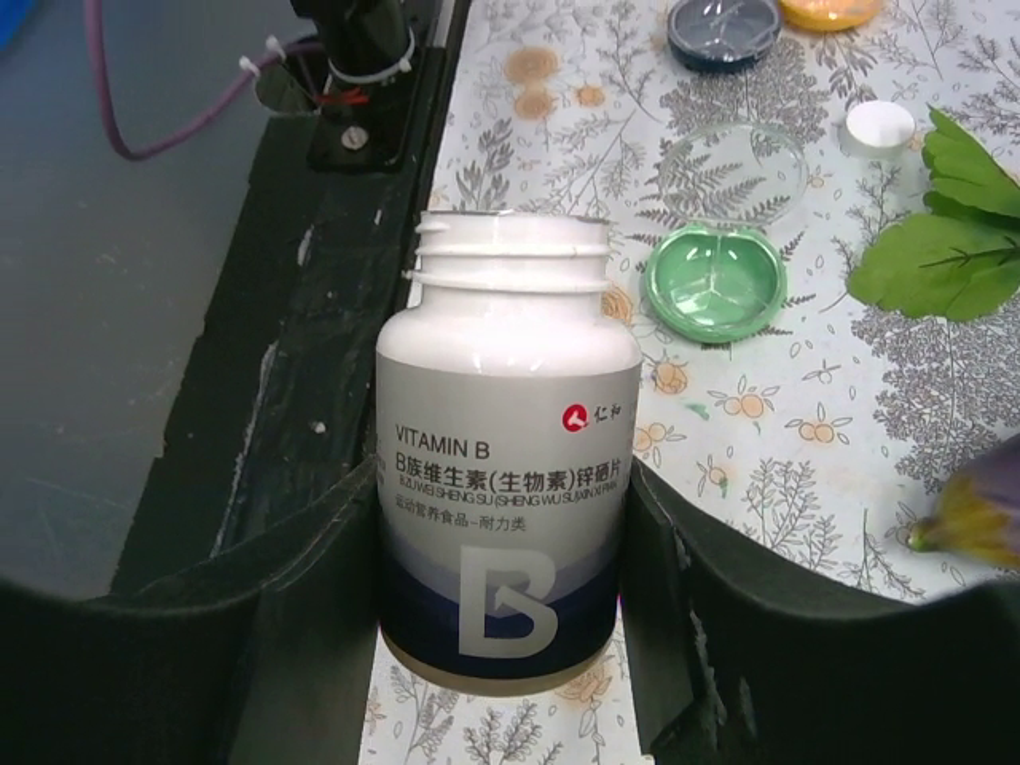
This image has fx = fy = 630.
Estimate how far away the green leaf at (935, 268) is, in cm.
33.1
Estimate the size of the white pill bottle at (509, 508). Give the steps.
Real span ≈ 8.6 cm
Opposite edges: (509, 212), (509, 694)
Span in pixels = 694 - 212 = 482 px
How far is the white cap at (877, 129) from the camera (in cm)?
38.0
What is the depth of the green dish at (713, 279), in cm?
32.6
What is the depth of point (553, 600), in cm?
10.9
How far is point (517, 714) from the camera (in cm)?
27.7
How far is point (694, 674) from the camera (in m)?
0.084
